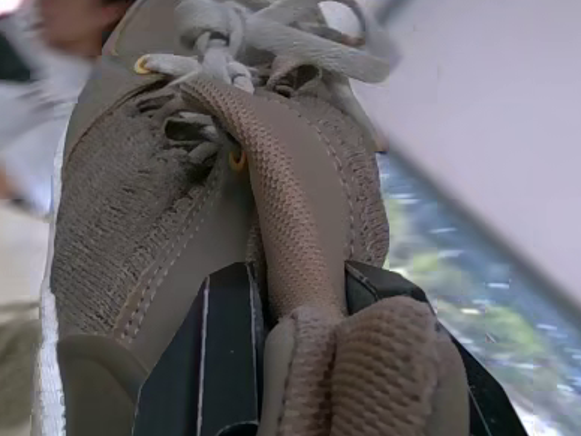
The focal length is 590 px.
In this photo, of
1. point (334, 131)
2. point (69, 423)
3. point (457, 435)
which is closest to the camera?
point (457, 435)

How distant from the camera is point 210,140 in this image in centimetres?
11.7

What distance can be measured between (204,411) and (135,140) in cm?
7.9

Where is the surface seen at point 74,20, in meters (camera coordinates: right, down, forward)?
(-0.325, -0.295, 0.880)

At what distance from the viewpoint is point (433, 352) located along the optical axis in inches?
2.44

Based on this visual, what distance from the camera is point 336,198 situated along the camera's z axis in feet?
0.333

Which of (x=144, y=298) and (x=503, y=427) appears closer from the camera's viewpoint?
(x=503, y=427)

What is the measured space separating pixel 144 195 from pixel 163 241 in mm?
14

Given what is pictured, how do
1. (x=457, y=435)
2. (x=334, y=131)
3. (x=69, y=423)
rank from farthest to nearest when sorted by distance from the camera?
(x=334, y=131), (x=69, y=423), (x=457, y=435)

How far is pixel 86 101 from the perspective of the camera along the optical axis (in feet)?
0.540

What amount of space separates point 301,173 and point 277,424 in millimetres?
47

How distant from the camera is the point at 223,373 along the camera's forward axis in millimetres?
66

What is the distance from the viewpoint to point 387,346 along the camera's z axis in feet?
0.205

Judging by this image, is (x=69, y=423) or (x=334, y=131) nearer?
(x=69, y=423)

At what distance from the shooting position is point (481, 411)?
66 mm

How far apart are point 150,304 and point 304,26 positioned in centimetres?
8.0

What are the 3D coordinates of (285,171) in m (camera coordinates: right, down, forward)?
(-0.001, -0.007, 0.094)

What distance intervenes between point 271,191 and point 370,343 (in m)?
0.036

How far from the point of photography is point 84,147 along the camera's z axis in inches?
5.62

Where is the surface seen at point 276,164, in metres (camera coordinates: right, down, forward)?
(-0.003, -0.009, 0.095)

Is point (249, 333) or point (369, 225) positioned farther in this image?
point (369, 225)

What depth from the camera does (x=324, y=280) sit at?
0.273 ft
